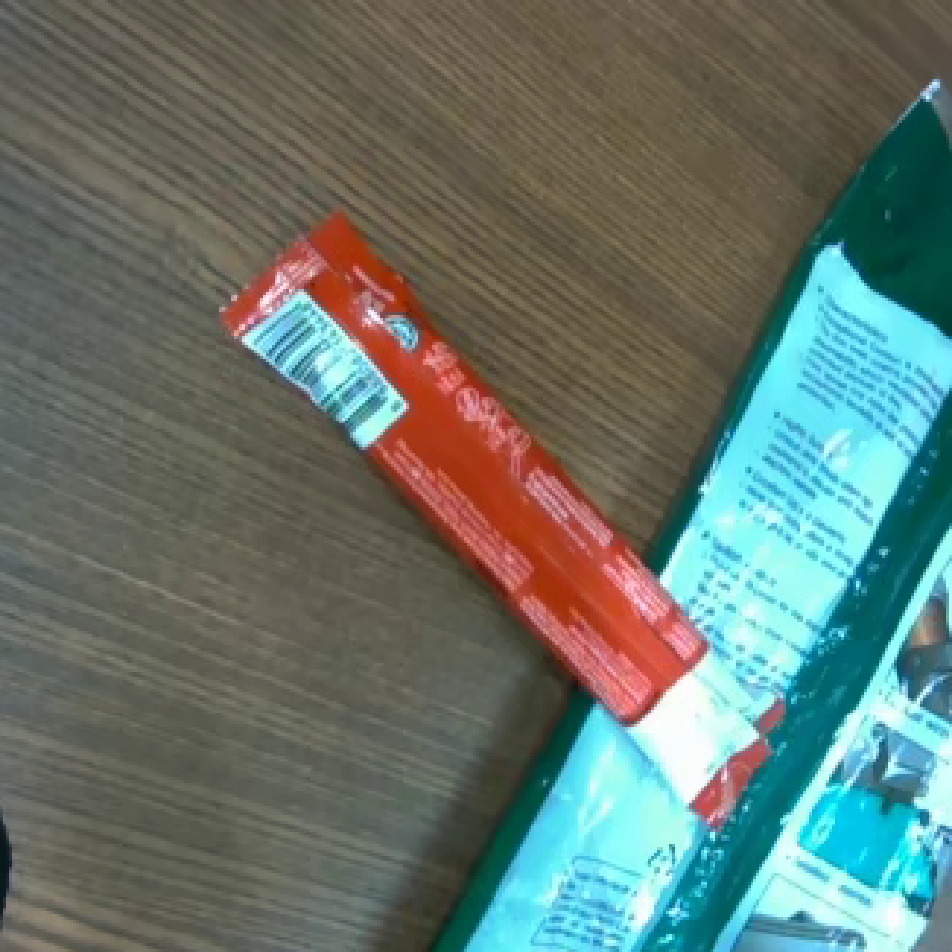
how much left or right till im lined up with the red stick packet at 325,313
Roughly 1.4 inches to the left for the red stick packet at 325,313.
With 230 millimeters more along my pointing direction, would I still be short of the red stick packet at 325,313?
no
